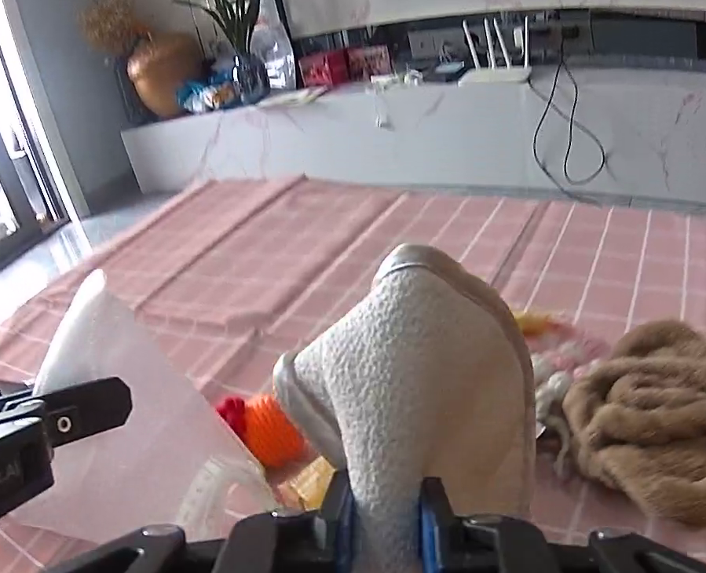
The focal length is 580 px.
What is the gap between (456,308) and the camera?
0.136 meters

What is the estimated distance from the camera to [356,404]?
130 millimetres

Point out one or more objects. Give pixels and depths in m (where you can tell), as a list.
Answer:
- brown fuzzy cloth (653,419): 0.226 m
- grey-white glove (421,364): 0.129 m
- strip (205,494)

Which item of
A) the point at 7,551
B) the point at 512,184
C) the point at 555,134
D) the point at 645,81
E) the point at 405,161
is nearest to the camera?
the point at 7,551

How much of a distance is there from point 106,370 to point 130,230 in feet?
2.117

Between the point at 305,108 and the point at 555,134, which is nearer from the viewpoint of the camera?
the point at 555,134

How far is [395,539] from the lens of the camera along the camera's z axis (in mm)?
115

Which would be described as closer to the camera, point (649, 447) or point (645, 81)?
point (649, 447)

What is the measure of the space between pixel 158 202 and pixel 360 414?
230.9 centimetres

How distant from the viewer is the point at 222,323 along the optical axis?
0.488 metres

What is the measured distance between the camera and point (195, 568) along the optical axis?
0.079 m

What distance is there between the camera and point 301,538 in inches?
3.51

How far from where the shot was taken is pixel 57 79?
7.241 ft

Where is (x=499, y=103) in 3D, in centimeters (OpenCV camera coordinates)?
(37.8, -49.4, 147.5)

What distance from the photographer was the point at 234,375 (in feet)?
1.393

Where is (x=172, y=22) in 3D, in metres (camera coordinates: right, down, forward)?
(-0.753, -1.104, 2.180)

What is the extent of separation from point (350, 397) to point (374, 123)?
65.52 inches
